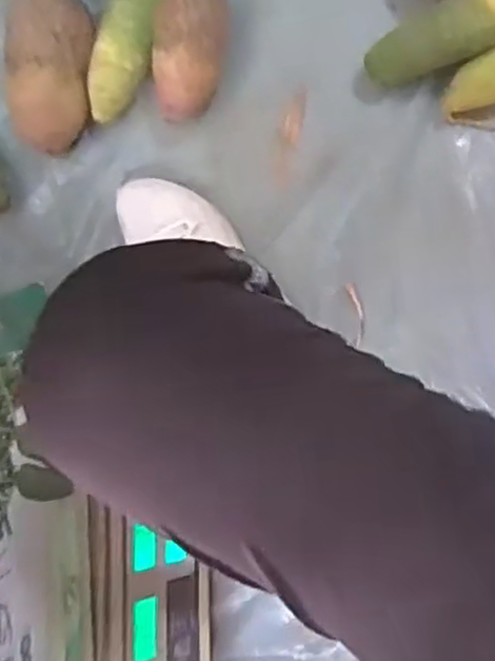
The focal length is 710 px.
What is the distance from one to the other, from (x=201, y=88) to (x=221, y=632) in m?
0.554

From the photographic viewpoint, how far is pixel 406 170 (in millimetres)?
696

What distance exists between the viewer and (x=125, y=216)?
28.84 inches

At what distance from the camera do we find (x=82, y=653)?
27.53 inches

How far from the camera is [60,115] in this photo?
74.7cm

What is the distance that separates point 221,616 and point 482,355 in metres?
0.378

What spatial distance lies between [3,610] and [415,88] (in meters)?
0.564

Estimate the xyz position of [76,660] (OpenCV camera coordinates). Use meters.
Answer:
(-0.140, 0.272, 0.678)

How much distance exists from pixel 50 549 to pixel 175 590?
18.1 cm

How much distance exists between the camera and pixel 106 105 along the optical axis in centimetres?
74.8

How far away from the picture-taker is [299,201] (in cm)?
72.4

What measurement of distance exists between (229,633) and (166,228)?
16.41 inches

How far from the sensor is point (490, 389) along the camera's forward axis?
0.691 metres

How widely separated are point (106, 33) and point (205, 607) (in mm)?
592

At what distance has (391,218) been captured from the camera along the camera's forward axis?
27.77 inches

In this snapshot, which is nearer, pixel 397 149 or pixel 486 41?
pixel 486 41

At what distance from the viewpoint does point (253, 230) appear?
0.731 m

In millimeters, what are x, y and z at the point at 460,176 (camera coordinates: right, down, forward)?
(214, -155, 682)

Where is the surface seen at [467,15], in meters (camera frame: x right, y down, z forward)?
(0.197, -0.283, 0.590)

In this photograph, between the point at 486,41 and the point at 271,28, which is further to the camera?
the point at 271,28
